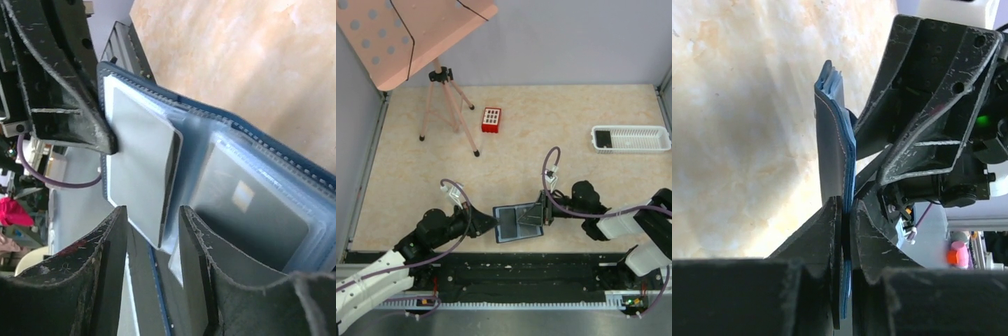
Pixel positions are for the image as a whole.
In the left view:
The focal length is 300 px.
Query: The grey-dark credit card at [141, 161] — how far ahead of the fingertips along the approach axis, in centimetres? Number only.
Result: 2.8
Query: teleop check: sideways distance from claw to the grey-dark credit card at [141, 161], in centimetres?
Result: 0.7 to the left
